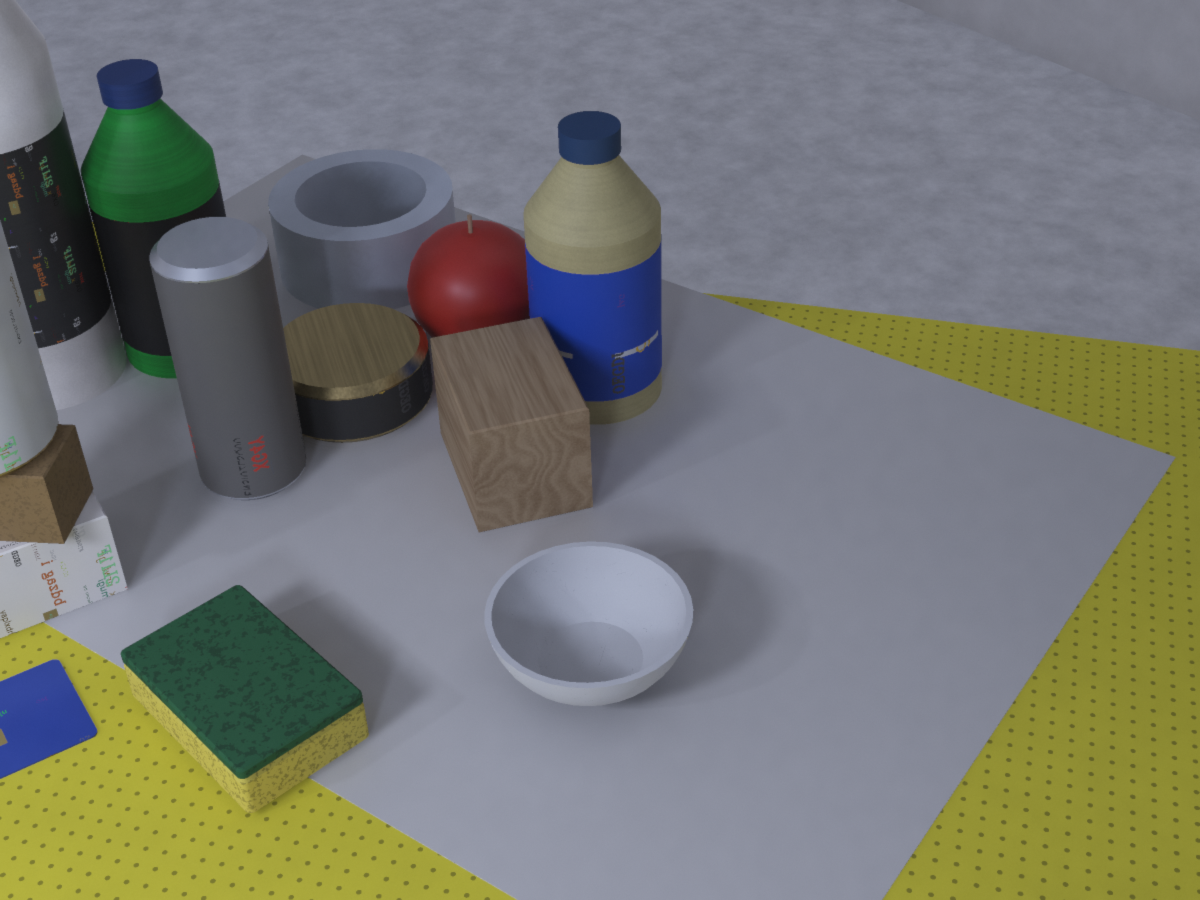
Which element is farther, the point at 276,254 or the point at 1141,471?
the point at 276,254

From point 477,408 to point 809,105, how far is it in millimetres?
2491

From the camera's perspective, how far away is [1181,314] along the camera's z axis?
252.9 cm

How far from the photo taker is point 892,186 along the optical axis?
286.5cm

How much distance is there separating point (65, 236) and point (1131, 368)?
1.831ft

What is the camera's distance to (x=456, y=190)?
289.7cm

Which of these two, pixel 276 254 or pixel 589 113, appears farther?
pixel 276 254

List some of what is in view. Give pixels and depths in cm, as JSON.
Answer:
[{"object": "can", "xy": [357, 371], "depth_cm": 82.4}, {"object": "bowl", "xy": [589, 622], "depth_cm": 72.2}]

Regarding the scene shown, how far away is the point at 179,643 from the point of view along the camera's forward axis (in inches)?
26.99

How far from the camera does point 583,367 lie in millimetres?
819

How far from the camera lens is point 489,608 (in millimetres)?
690

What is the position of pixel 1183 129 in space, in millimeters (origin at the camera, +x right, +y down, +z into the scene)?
(1077, -591, 3000)

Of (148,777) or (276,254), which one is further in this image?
(276,254)

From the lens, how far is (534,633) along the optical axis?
28.05 inches

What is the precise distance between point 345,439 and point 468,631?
5.99 inches

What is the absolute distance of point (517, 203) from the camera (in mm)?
2855

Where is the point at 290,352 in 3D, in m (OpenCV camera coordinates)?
(-0.160, -0.050, 0.838)

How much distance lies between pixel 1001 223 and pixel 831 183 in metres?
0.310
